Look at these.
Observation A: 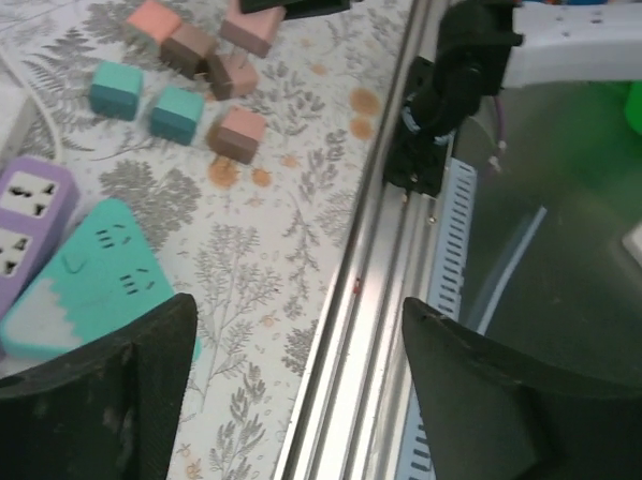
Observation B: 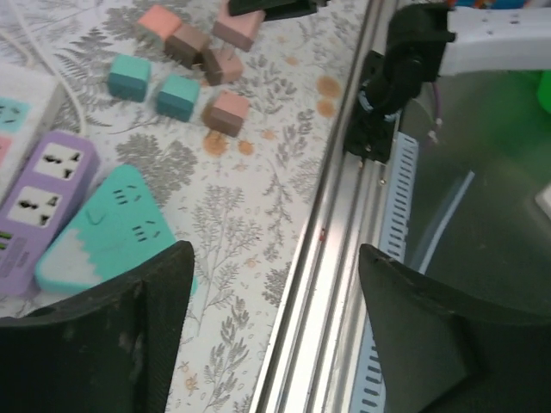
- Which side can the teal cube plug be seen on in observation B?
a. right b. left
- b
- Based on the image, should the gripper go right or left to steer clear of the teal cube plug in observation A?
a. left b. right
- b
